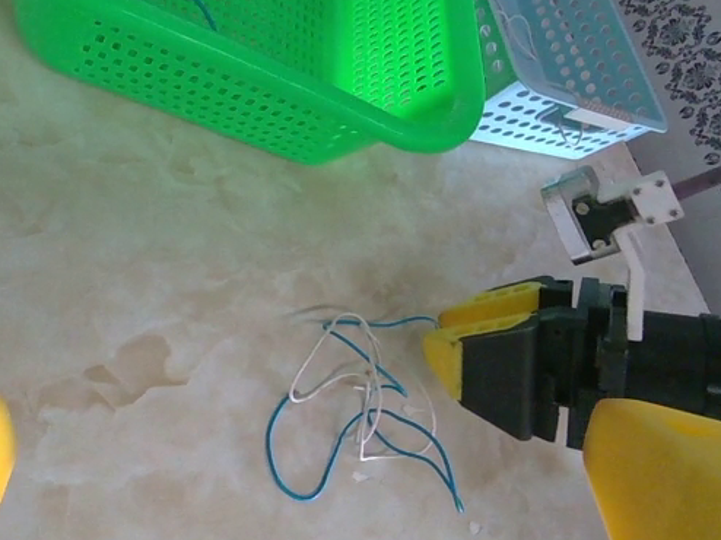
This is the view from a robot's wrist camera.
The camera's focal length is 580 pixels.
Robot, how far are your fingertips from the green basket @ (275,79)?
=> 16.6 cm.
